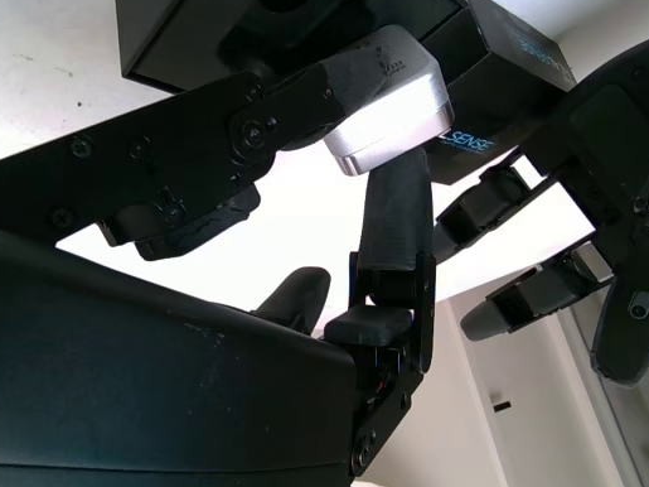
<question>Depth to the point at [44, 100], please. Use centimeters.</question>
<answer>22.5</answer>
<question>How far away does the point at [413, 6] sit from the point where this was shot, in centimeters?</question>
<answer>16.9</answer>
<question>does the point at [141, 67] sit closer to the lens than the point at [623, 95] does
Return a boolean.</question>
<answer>True</answer>
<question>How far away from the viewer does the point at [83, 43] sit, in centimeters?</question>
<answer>19.9</answer>
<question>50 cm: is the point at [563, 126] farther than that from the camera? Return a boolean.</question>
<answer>False</answer>
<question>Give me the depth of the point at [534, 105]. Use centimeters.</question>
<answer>25.1</answer>
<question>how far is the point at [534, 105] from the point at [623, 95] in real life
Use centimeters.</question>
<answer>4.6</answer>
